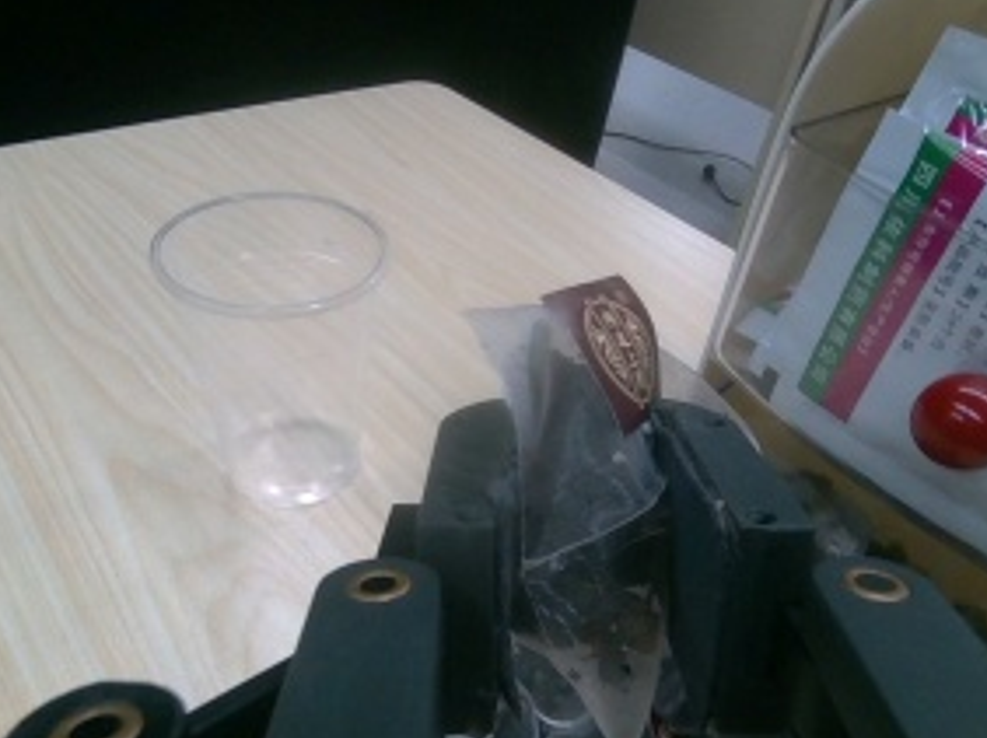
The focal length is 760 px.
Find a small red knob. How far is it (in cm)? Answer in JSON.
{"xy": [967, 417], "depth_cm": 13.2}
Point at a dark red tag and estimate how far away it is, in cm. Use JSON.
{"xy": [600, 309], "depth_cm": 10.5}
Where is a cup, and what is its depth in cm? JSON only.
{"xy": [267, 260], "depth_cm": 26.3}
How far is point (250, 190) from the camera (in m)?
0.445
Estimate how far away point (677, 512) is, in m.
0.089
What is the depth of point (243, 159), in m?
0.474
